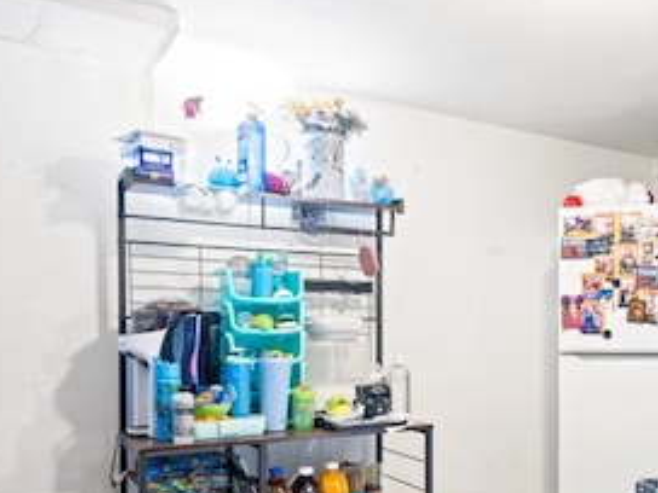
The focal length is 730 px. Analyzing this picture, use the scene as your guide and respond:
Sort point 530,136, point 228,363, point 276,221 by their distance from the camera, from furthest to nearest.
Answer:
point 530,136 → point 276,221 → point 228,363

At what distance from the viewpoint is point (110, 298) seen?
8.57 ft

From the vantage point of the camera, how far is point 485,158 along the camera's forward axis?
325cm

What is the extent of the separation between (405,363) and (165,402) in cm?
104

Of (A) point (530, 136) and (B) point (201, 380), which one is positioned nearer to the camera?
(B) point (201, 380)

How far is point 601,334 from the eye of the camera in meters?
2.62

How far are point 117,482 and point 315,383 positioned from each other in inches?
27.1

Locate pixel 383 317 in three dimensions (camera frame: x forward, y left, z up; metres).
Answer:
(2.96, -0.22, -0.29)

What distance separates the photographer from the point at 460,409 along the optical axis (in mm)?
3076

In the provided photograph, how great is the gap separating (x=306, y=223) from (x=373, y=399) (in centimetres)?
73

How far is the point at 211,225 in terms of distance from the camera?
2759mm

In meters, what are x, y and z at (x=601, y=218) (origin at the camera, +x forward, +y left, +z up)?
(2.67, -1.03, 0.11)

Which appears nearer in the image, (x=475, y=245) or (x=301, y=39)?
(x=301, y=39)

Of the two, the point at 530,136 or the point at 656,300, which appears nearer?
the point at 656,300

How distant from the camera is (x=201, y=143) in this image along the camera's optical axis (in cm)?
279

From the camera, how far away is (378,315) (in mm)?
2889

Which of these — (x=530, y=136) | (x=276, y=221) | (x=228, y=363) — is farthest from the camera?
(x=530, y=136)

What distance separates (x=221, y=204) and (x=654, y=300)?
155 cm

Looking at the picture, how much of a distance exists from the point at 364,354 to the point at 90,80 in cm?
124

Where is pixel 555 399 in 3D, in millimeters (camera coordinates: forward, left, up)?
(3270, -1057, -719)

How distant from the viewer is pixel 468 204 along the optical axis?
125 inches

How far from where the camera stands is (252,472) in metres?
2.64

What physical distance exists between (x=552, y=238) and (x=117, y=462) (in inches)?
81.0
